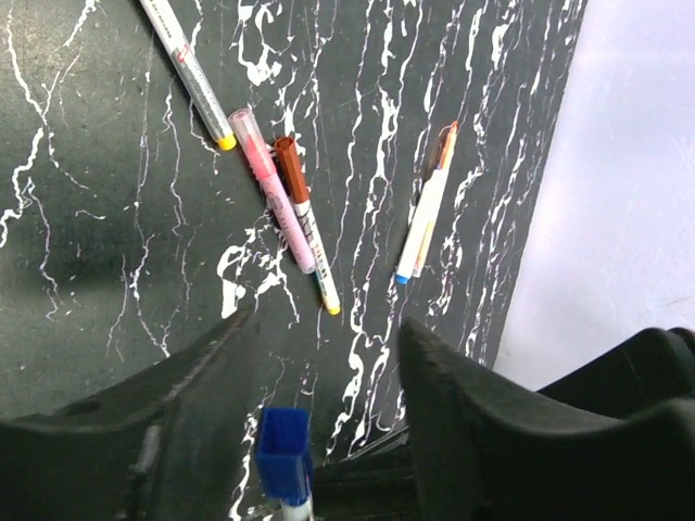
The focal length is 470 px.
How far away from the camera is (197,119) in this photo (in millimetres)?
236

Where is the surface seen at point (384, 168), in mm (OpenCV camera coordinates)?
(29, -72, 374)

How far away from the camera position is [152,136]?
0.220m

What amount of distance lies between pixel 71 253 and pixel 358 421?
0.320m

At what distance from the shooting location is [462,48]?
1.364 feet

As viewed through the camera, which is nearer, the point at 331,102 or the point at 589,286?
the point at 331,102

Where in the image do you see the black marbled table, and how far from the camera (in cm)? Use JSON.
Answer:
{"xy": [41, 216], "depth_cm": 19.2}

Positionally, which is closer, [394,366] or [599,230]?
[394,366]

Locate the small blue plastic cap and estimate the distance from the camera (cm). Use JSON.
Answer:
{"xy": [283, 455], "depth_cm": 11.1}

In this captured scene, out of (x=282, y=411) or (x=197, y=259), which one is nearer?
(x=282, y=411)

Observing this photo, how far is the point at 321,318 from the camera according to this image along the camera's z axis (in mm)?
360

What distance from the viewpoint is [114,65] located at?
0.199 meters

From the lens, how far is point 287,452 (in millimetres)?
112

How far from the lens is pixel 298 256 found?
12.34 inches

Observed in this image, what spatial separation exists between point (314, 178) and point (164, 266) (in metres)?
0.118

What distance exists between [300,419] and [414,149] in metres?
0.321

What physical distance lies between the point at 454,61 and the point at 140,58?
0.288 meters

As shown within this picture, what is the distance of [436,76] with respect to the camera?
1.295 ft

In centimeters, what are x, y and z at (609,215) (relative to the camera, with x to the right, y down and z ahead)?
(36.4, -6.3, 66.2)
